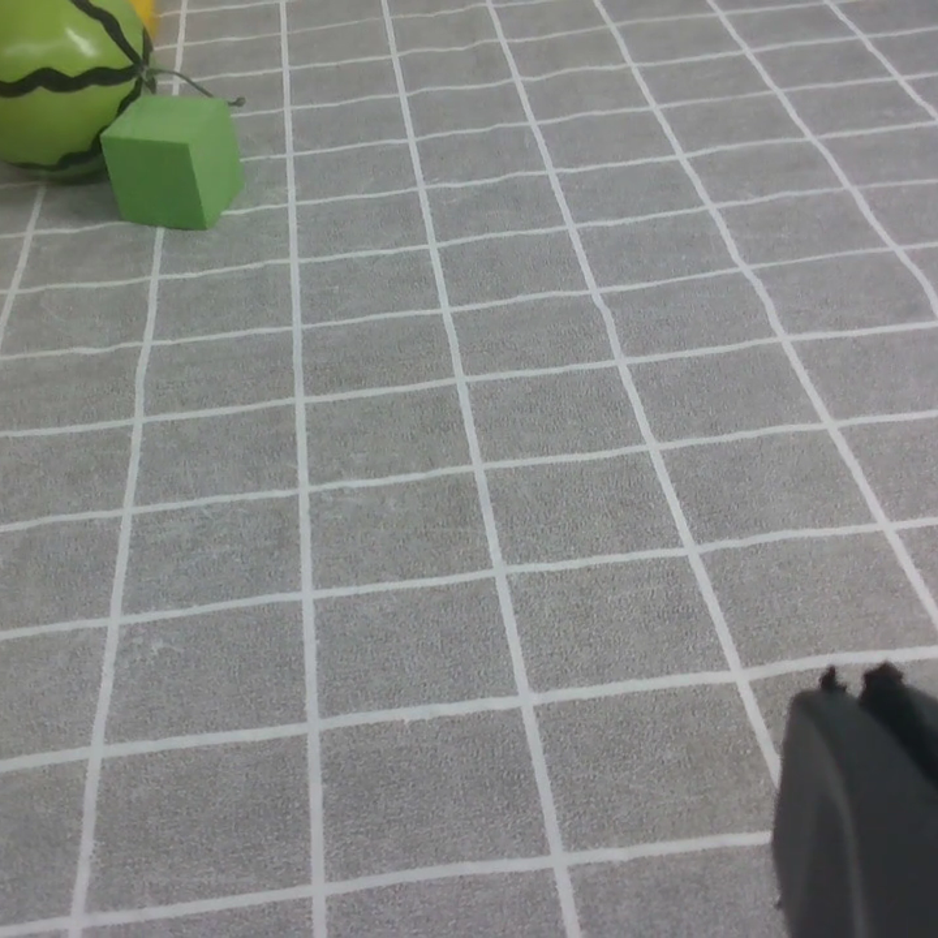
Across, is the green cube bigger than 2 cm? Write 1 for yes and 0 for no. 1
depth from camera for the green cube about 40.5 cm
